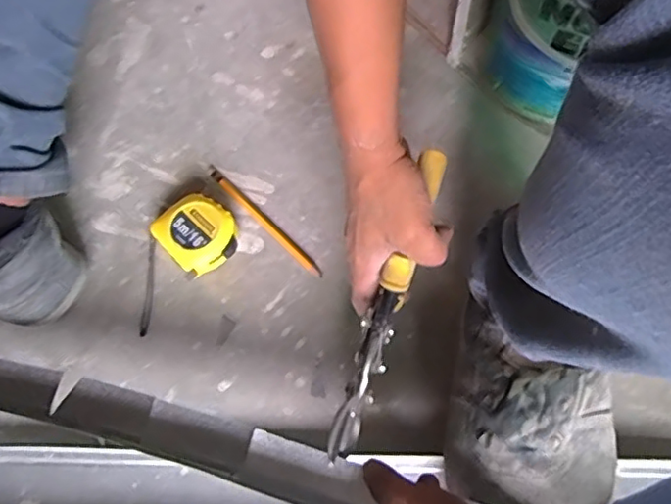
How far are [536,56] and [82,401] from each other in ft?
1.699

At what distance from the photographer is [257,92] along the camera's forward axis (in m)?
0.667

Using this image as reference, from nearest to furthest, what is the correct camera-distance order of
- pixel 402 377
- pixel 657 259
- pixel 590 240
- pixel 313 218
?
pixel 657 259, pixel 590 240, pixel 402 377, pixel 313 218

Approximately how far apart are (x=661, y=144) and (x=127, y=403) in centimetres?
44.1

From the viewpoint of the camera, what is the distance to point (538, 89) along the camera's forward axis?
606 millimetres

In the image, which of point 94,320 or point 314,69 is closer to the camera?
point 94,320

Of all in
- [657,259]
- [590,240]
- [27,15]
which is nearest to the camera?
[657,259]

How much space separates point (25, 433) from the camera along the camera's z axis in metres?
0.524

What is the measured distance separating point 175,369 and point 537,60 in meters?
0.453

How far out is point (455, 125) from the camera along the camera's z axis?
64.4 centimetres

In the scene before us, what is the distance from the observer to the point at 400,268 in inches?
17.34

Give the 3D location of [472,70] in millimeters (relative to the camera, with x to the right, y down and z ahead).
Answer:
(150, -198, 660)

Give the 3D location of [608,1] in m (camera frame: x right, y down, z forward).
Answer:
(0.069, -0.063, 0.152)

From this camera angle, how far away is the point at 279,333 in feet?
1.836

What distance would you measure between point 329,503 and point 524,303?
0.655 ft

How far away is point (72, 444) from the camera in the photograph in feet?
1.674

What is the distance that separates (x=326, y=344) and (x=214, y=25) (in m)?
0.405

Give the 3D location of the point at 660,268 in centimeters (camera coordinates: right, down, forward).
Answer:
(8.0, 0.4, 14.9)

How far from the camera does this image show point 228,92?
0.668 metres

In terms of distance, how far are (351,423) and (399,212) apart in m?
0.162

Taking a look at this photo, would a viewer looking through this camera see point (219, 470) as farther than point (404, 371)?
No

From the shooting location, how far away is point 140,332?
558 mm

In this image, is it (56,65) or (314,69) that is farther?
(314,69)
